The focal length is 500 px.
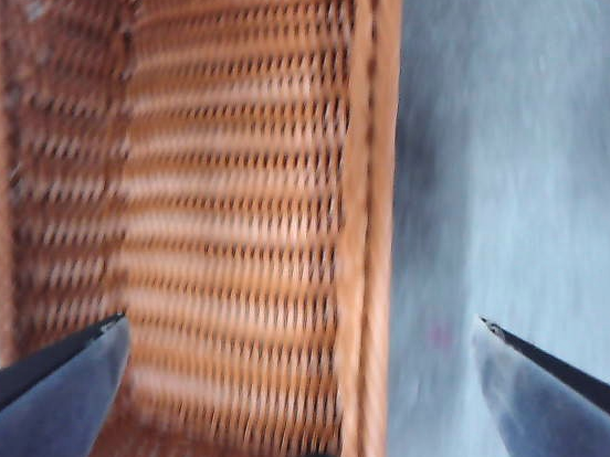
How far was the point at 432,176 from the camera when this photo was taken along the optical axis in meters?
0.218

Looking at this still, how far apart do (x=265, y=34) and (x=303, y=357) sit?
15.3 centimetres

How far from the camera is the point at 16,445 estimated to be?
0.272 feet

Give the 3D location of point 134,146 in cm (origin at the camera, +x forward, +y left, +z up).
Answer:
(26.5, 9.0, 4.3)

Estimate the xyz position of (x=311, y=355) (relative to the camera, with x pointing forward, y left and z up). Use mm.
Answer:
(235, -3, -60)

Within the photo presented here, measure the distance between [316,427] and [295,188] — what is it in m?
0.114

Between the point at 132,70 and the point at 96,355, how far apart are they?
199 mm

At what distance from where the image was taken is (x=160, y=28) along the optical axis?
25.8 centimetres

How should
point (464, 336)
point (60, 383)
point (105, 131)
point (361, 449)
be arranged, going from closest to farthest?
point (60, 383) → point (361, 449) → point (464, 336) → point (105, 131)

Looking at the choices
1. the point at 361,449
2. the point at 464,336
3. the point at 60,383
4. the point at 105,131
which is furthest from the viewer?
the point at 105,131

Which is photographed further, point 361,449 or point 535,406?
point 361,449

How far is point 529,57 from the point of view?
0.200 m

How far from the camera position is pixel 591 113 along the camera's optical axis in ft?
0.633

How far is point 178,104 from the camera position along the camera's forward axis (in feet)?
0.835

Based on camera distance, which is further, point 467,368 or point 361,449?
point 467,368

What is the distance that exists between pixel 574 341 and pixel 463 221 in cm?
6.5

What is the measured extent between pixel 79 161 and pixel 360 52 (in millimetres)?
151

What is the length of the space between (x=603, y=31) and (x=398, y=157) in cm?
9.0

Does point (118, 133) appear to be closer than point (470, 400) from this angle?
No

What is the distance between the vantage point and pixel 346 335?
229mm

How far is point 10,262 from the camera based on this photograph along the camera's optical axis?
22.1 centimetres

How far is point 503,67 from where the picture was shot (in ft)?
0.671

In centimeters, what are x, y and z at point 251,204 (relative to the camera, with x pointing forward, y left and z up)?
(24.1, 2.6, 1.2)
